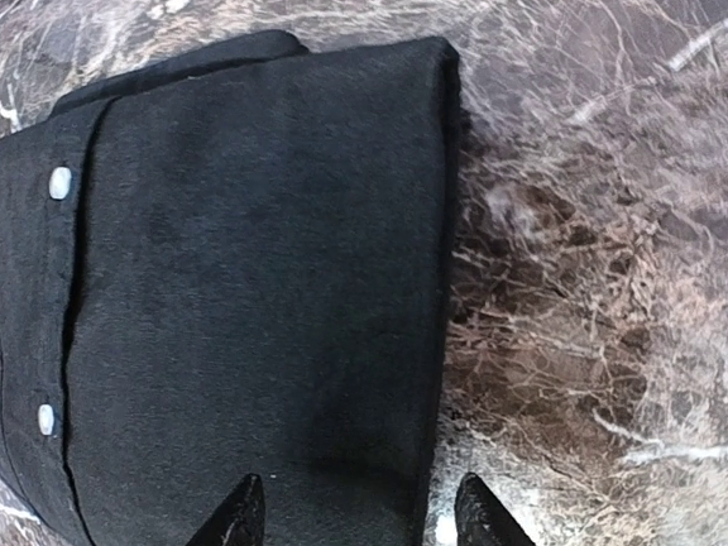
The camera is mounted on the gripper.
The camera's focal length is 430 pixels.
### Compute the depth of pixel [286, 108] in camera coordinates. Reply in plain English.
Approximately 0.105 m.

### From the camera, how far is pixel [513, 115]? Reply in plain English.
Its depth is about 0.114 m.

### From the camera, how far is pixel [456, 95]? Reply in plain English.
About 0.098 m.

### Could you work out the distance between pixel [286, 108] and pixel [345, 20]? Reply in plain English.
I get 0.052 m.

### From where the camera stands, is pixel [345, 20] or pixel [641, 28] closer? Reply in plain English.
Pretty sure it's pixel [641, 28].

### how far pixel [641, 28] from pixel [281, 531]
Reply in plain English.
It's about 0.180 m.

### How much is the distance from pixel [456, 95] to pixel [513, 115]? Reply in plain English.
Looks like 0.025 m.

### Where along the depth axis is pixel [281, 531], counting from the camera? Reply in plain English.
Approximately 0.101 m.

